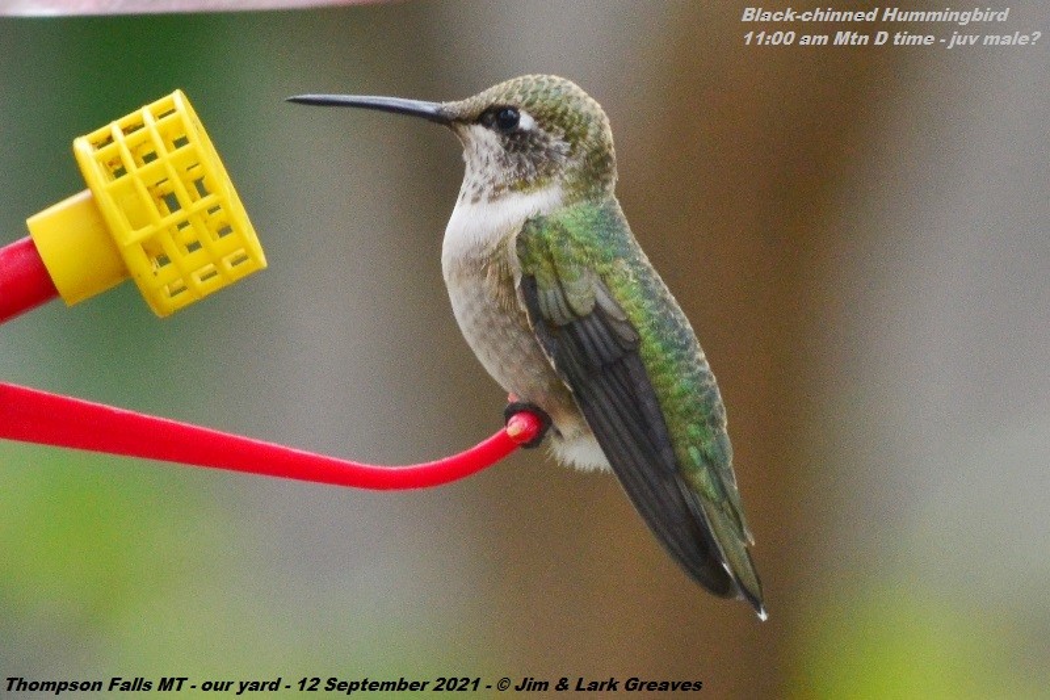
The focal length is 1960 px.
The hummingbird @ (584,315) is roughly 1 inch across.
